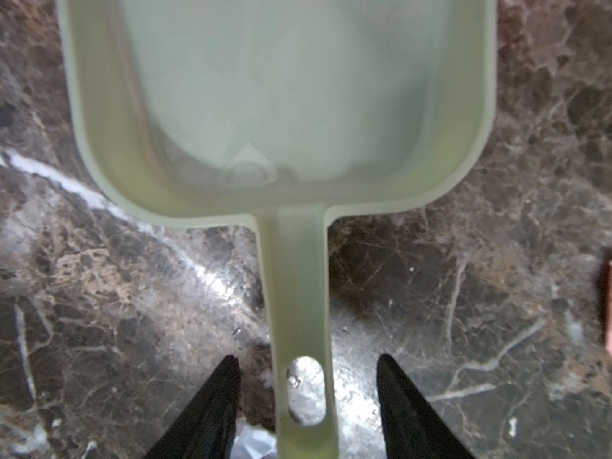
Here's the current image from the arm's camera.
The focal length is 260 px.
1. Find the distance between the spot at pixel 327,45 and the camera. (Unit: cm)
9.0 cm
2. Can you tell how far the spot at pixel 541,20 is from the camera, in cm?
8.9 cm
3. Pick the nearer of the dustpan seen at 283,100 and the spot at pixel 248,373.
the dustpan seen at 283,100
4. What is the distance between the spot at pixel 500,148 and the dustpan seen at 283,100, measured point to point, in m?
0.084 m
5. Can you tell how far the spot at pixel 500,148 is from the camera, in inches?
3.8 in
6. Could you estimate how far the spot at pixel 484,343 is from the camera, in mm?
114 mm
